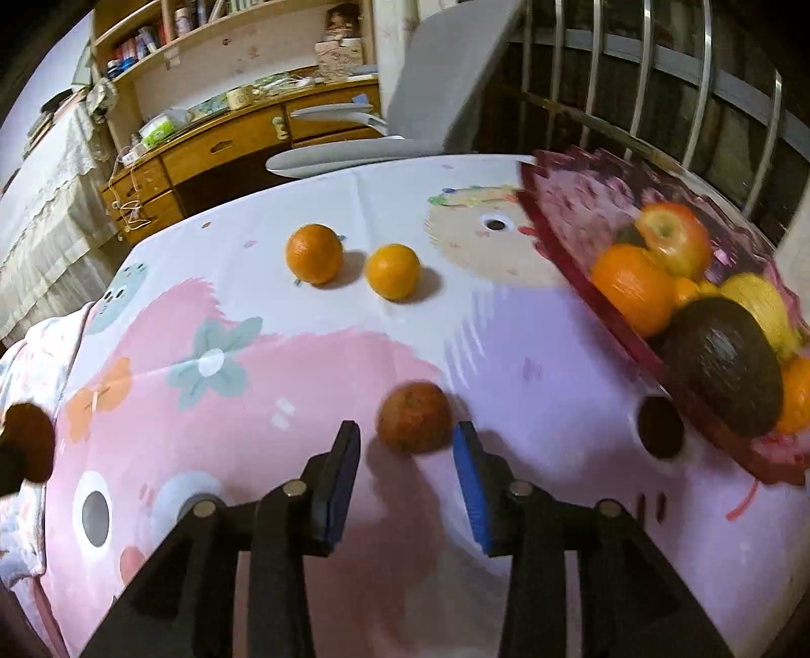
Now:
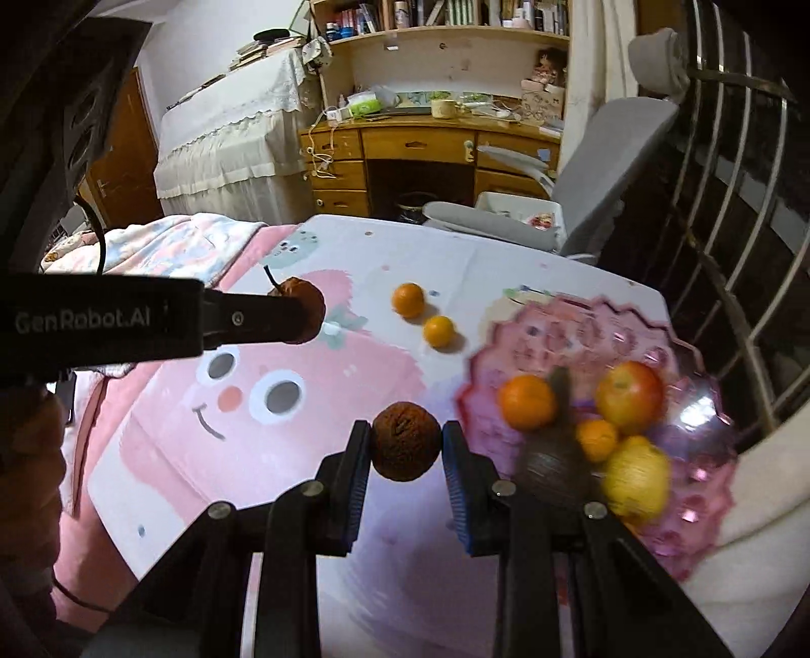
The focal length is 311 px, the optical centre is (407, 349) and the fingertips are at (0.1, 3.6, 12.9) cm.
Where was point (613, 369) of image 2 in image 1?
[639, 219]
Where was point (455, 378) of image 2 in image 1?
[466, 327]
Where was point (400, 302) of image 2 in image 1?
[304, 260]
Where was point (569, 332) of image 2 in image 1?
[572, 197]
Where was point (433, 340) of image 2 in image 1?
[394, 288]
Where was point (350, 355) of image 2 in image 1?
[266, 387]
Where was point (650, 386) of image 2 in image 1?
[691, 218]
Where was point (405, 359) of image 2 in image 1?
[365, 340]
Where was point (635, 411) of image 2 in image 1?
[700, 250]
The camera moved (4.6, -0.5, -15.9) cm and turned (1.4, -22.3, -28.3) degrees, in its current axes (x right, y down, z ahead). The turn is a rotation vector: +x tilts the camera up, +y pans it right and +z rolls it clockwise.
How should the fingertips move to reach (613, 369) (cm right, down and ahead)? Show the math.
Same point in image 1: (639, 219)
Lens distortion: too large to triangulate
Depth by eye ~ 24.2 cm
Right of the camera ~ 19.1 cm
Down from the camera ~ 1.9 cm
From the fingertips = (right, down, depth) - fingertips = (19.1, 1.9, 24.2) - (0.1, 3.6, 12.9) = (19.0, -1.7, 11.3) cm
Would the fingertips close on that exact spot? no
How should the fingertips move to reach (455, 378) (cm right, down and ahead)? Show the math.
Same point in image 1: (466, 327)
Lens distortion: small
Without the rotation = (466, 327) rotated by (-1.4, 22.3, 28.3) degrees = (606, 400)
Shift in x = 606 - 455 = 151 px
Pixels from centre = 606 - 407 = 199 px
Depth = (focal length * move right - pixels from centre * move ahead) / shift = (311 * 4.6 - 199 * (-15.9)) / 151 = (1430.6 - (-3164.1)) / 151 = 4594.7 / 151 = 30.4 cm
Right of the camera = (x - centre x) * depth / focal length = (455 - 407) * 30.4 / 311 = 4.7 cm
Down from the camera = (y - centre y) * depth / focal length = (378 - 349) * 30.4 / 311 = 2.8 cm
From the fingertips = (right, down, depth) - fingertips = (4.7, 2.8, 30.4) - (0.1, 3.6, 12.9) = (4.6, -0.8, 17.5) cm
Would the fingertips close on that exact spot? no
